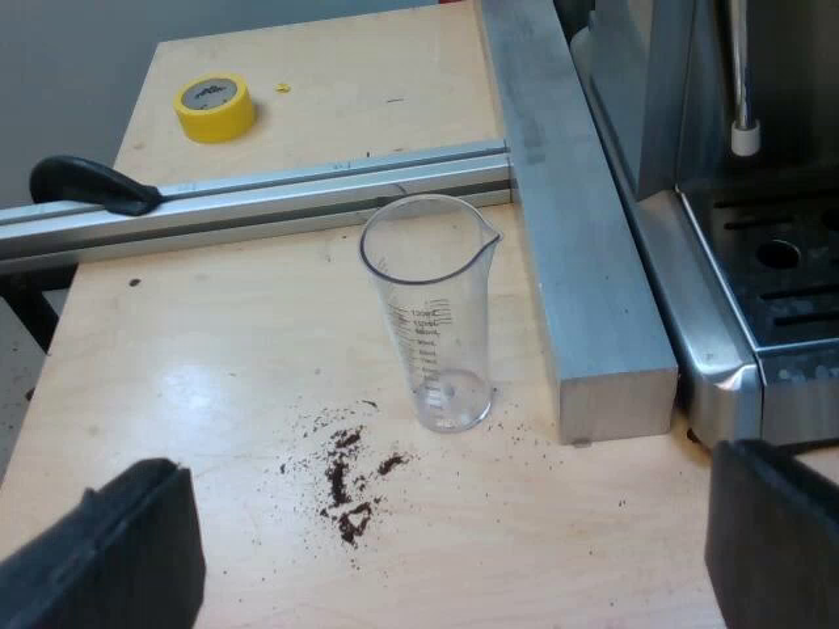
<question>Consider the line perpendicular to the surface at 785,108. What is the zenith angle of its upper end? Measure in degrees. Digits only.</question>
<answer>86</answer>
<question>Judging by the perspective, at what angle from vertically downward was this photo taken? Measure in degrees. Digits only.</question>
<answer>44</answer>
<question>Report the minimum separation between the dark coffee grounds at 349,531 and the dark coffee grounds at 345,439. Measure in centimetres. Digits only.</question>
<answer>3</answer>
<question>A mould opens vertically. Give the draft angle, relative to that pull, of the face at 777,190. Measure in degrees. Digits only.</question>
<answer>85</answer>
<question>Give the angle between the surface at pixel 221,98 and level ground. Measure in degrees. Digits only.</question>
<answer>2</answer>
